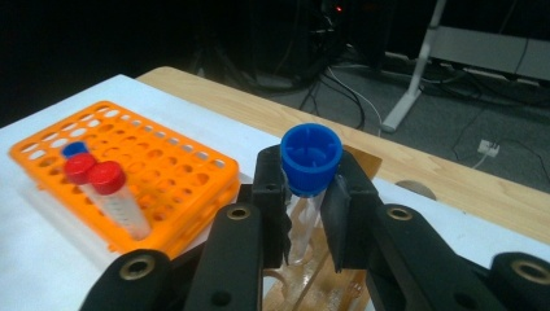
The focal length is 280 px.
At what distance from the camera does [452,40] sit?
1.325 m

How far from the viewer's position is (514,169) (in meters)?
1.173

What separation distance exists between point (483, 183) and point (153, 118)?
0.456 m

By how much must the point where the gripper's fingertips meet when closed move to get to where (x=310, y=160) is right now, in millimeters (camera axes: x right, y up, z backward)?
(2, 5, 31)

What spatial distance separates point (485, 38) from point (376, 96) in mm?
550

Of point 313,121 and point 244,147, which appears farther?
point 313,121

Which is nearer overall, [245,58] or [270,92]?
[245,58]

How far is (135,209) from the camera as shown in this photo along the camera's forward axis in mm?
203

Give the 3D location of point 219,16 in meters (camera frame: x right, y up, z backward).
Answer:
(-0.280, 0.713, -1.439)

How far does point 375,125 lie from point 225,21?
938mm

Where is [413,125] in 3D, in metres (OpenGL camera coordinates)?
(0.695, 0.151, -1.408)

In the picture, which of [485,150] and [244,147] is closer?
[244,147]

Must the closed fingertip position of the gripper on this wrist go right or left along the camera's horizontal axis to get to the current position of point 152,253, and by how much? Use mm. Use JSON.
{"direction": "left", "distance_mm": 34}

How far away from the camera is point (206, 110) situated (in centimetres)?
43.9

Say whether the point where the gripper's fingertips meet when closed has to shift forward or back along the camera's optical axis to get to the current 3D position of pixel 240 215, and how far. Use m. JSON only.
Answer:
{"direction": "back", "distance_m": 0.042}

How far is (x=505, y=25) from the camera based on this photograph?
1397 mm

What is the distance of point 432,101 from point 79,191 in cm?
169.8

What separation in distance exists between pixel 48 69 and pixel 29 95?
10.8cm

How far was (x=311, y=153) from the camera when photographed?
82 millimetres

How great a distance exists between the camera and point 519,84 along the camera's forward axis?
1.631 m

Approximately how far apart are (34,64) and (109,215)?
1024mm

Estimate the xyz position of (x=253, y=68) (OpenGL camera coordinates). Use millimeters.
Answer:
(-115, 481, -1557)

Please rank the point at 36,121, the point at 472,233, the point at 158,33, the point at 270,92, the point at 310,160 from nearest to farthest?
the point at 310,160 → the point at 472,233 → the point at 36,121 → the point at 158,33 → the point at 270,92

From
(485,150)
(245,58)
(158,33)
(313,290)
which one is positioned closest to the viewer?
(313,290)

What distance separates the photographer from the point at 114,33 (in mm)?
1151

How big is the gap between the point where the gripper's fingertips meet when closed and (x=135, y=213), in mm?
147

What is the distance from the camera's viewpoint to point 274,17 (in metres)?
1.394
